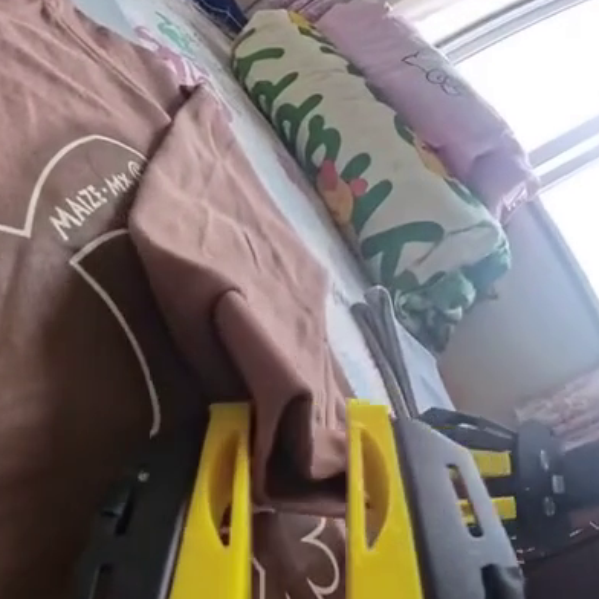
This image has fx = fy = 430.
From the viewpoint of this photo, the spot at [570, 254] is 2.21 m away.
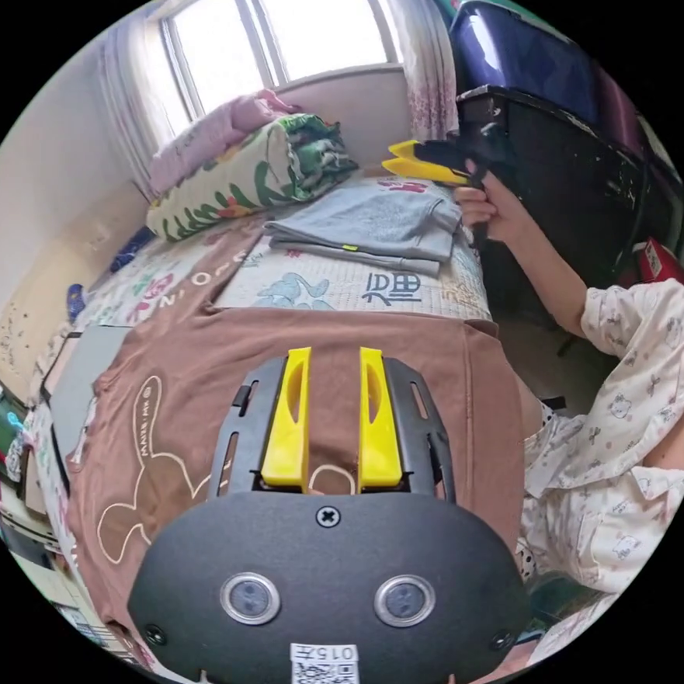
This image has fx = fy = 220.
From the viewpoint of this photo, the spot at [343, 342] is 0.45 m away.
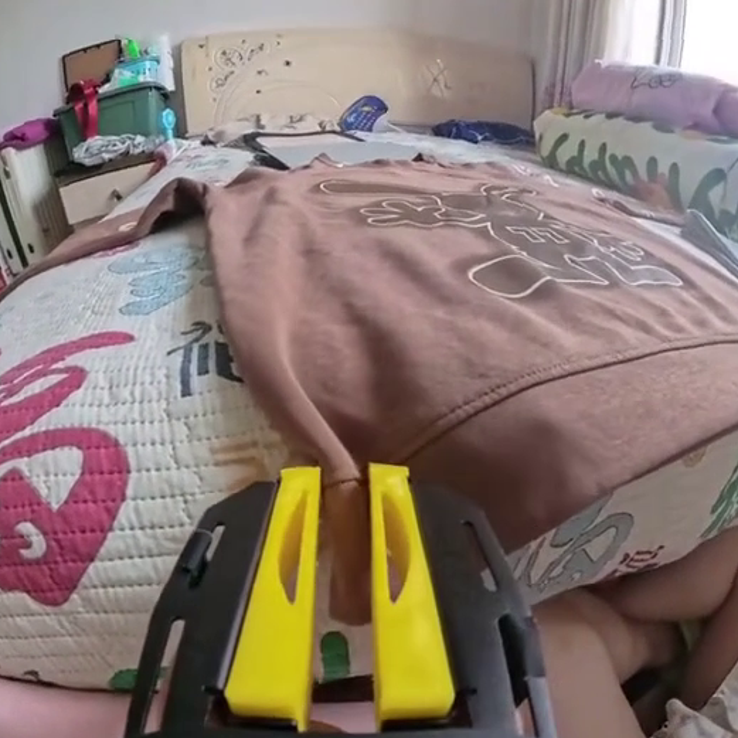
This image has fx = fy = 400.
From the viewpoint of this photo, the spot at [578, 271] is 0.51 m away.
